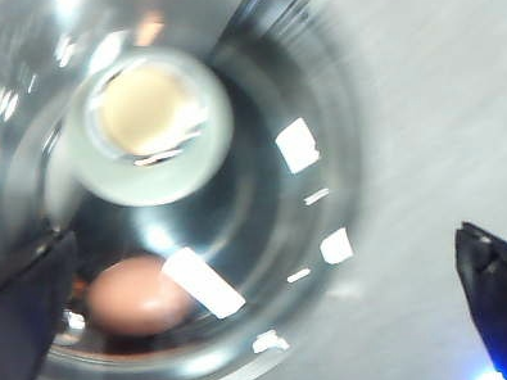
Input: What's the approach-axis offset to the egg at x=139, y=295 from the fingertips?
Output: 15.4 cm
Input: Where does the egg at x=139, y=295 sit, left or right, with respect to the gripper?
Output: left
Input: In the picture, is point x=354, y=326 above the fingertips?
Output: no
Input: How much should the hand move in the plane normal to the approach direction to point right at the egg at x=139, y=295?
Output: 7.0 cm left; 12.8 cm down
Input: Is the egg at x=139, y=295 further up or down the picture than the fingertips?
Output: down
